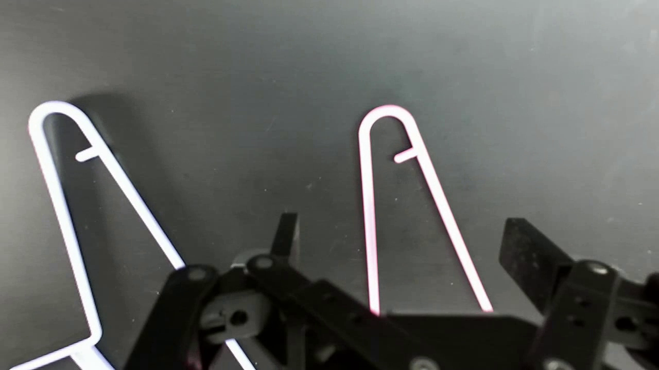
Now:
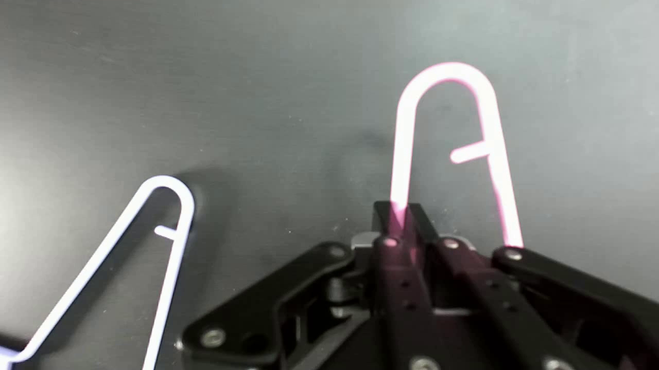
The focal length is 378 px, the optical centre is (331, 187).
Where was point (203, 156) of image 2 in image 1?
[175, 117]
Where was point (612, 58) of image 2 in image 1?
[574, 29]
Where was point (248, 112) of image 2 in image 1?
[220, 73]
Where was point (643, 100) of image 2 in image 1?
[596, 72]
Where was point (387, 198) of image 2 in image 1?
[358, 159]
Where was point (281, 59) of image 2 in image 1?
[253, 17]
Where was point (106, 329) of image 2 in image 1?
[89, 279]
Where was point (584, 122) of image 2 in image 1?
[542, 91]
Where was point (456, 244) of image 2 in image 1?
on the gripper
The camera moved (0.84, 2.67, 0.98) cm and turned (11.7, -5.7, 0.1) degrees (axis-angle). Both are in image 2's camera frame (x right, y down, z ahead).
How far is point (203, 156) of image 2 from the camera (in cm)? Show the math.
Match in image 1: (175, 117)
Lens distortion: small
Corrected for the turn = (175, 117) rotated by (-11.7, 5.7, -0.1) degrees = (220, 196)
Parallax in y = 196 - 156 = 40 px
Pixels from centre = 196 - 187 = 9 px
Depth = (focal length * move down - pixels from centre * move ahead) / parallax = (378 * 2.67 - 9 * 0.98) / 40 = (1009.26 - 8.82) / 40 = 1000.44 / 40 = 25.0 cm
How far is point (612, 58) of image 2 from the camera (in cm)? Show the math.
Match in image 1: (574, 29)
Lens distortion: small
Corrected for the turn = (574, 29) rotated by (-11.7, 5.7, -0.1) degrees = (613, 106)
Parallax in y = 106 - 58 = 48 px
Pixels from centre = 106 - 187 = -81 px
Depth = (focal length * move down - pixels from centre * move ahead) / parallax = (378 * 2.67 - (-81) * 0.98) / 48 = (1009.26 - (-79.38)) / 48 = 1088.64 / 48 = 22.7 cm
